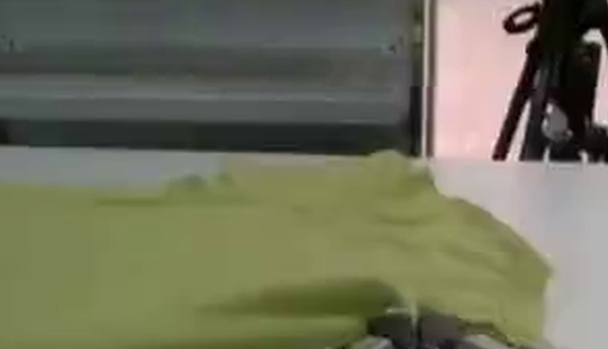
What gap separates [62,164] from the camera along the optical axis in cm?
59.4

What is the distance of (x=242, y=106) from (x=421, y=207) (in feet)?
2.097

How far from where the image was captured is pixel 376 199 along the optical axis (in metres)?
0.489

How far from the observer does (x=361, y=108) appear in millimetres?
1020

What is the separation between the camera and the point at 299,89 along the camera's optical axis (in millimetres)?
1097

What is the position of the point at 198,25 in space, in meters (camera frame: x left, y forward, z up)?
(0.202, 1.402, 0.295)

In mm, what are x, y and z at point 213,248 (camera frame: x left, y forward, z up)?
(53, 424, -45)

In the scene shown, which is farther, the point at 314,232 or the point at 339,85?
the point at 339,85

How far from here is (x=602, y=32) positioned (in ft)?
3.379

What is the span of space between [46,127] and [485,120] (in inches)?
36.14

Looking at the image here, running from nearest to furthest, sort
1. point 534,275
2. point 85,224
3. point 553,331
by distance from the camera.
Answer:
point 553,331 < point 534,275 < point 85,224

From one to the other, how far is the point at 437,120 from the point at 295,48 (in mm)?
332

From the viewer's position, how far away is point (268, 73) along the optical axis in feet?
3.955

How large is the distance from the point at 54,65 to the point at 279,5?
43.2cm

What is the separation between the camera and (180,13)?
1.402 metres

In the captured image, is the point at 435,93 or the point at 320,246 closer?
the point at 320,246

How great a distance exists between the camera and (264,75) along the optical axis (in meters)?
1.192

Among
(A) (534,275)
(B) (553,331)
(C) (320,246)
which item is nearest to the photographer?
(B) (553,331)

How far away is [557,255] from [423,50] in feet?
1.713

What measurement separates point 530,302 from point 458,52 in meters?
1.100

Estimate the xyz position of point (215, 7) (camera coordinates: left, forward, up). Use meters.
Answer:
(0.168, 1.384, 0.328)

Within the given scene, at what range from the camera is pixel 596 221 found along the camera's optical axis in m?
0.433

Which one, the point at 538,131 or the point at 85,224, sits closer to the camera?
the point at 85,224
